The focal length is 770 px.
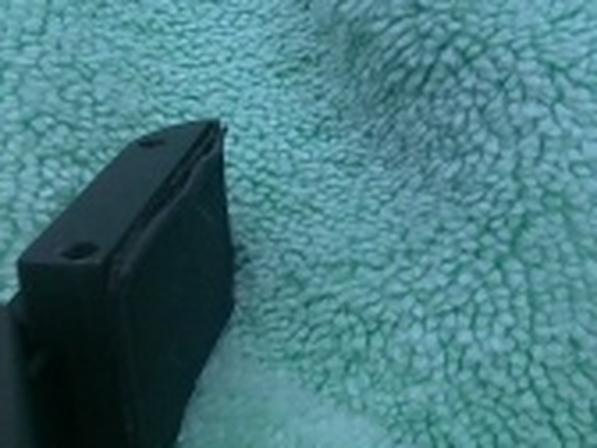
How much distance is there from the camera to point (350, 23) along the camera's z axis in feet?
0.329

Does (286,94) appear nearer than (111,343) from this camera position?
No

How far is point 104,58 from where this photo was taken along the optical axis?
0.106 metres

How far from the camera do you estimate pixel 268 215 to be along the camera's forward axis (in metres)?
0.098

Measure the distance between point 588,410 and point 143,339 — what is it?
46 millimetres

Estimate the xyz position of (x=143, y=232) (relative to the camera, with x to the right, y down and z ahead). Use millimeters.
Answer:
(-14, 1, 74)

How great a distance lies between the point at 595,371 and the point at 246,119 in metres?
0.054

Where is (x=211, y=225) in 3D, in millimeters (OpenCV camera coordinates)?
(-9, 0, 88)

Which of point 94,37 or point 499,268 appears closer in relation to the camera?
point 499,268

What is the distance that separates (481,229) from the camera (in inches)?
3.50

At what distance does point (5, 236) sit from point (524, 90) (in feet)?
0.207

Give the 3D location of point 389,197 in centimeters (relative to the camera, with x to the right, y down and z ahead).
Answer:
(1.1, -0.3, 9.5)

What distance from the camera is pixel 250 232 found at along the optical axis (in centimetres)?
9.7

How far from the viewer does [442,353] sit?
0.280ft

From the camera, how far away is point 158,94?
10.5 centimetres

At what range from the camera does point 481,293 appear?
8.6cm

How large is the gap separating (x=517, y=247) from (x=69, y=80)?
61mm

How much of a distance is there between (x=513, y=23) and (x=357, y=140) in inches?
0.98

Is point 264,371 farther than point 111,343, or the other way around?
point 264,371

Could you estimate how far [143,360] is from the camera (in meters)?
0.073

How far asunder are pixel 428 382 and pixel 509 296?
0.043ft
